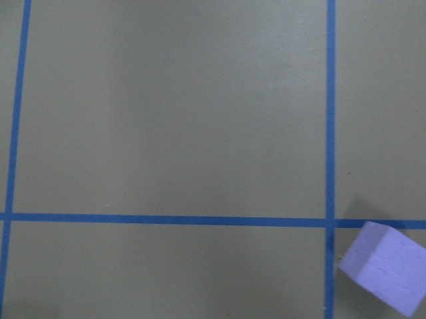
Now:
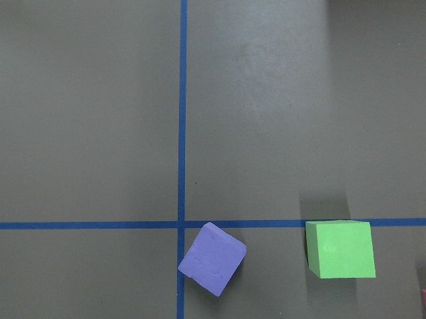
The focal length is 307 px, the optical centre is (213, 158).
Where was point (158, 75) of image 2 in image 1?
[298, 38]
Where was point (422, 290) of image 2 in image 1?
out of view
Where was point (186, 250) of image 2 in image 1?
[336, 254]
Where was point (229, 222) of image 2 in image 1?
[391, 222]
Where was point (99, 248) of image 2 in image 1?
[226, 245]
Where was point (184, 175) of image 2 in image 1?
[333, 163]
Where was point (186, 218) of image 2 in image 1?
[336, 216]
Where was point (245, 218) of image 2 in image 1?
[413, 219]
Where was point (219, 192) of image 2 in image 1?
[378, 185]
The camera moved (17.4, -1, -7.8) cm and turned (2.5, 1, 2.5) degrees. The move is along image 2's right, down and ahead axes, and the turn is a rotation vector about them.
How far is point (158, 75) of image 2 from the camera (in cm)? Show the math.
Same point in image 1: (298, 38)
Lens distortion: small
Without the rotation = (298, 38) rotated by (-2.5, -1, -2.5) degrees = (286, 50)
Shift in x = 286 - 158 = 128 px
Pixels from centre = 286 - 213 = 73 px
Depth = (focal length · move right - pixels from centre · move ahead) / shift = (307 · 17.4 - 73 · (-7.8)) / 128 = (5341.8 - (-569.4)) / 128 = 5911.2 / 128 = 46.2 cm
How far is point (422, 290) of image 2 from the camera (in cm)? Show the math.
Same point in image 1: out of view, so can't triangulate
Depth by eye ≈ 38.2 cm
